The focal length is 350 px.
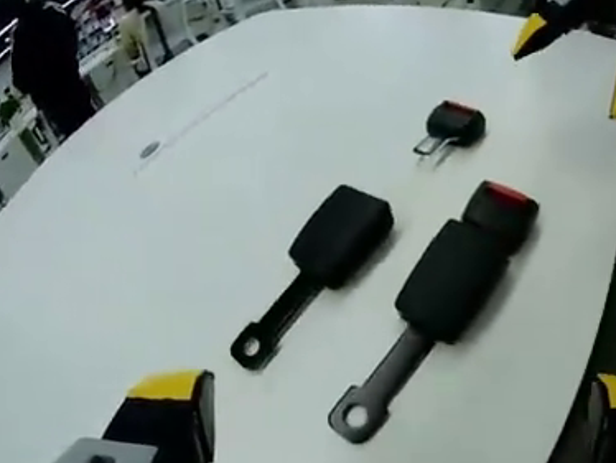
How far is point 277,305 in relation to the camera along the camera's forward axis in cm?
25.9

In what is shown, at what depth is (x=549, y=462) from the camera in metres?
0.14

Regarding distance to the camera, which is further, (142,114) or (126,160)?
(142,114)

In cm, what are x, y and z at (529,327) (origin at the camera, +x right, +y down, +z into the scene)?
(14.1, 6.7, 19.1)

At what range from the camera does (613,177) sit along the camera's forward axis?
0.24m

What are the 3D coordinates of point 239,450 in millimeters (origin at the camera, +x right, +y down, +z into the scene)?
(-55, 145, 201)

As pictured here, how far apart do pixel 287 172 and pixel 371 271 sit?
0.16 m

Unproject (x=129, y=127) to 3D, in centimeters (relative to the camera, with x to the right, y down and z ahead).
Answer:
(-36.5, -19.0, 61.0)

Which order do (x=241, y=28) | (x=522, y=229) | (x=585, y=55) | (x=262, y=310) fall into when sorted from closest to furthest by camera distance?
(x=522, y=229), (x=262, y=310), (x=585, y=55), (x=241, y=28)

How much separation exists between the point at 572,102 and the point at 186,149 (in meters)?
0.52

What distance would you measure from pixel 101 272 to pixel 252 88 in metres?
0.37

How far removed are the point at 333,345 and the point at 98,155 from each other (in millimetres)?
592

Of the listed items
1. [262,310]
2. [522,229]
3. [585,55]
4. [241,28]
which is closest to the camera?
[522,229]

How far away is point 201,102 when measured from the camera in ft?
1.86

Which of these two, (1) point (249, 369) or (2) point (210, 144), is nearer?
(1) point (249, 369)

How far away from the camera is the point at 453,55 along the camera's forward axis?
1.536 ft

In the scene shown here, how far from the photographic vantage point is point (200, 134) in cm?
48.7

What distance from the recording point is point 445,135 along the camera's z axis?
1.067 feet

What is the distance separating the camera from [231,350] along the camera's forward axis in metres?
0.24

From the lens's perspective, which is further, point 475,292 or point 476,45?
point 476,45

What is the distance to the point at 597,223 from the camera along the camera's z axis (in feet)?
0.71

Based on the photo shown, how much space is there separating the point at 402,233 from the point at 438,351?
0.10 m

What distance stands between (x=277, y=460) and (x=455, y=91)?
43.5 cm
